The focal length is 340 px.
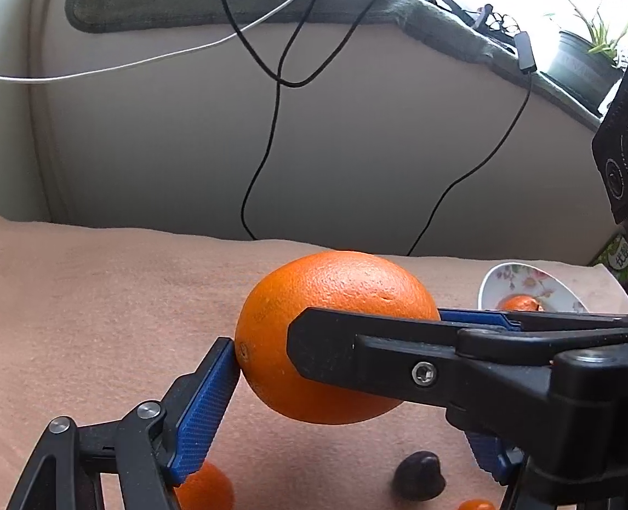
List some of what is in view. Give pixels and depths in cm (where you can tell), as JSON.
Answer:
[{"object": "mandarin", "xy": [201, 493], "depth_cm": 10.1}, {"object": "flowered white bowl", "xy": [501, 278], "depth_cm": 24.8}, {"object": "pink cloth", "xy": [46, 315]}, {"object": "big orange", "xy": [337, 282], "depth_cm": 10.0}]

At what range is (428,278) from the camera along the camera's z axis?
26.6cm

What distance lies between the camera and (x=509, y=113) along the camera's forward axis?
0.34 metres

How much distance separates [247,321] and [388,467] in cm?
12.0

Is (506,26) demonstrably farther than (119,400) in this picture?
Yes

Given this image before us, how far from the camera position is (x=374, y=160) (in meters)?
0.36

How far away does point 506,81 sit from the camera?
310 mm

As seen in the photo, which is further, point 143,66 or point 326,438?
point 143,66

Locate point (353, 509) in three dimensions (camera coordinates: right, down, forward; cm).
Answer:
(1.6, 12.6, 13.1)

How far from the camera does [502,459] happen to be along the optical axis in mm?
59

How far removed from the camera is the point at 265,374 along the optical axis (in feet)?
0.31

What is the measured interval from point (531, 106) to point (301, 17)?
1.018 ft

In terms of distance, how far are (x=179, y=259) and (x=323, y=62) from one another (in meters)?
0.21

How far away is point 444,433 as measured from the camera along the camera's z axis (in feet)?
0.56

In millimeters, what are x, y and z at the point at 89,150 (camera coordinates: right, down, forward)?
(-245, -110, 292)

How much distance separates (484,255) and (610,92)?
40.3 cm

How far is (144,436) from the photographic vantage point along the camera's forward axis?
65 mm

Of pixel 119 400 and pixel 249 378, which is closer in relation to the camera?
pixel 249 378
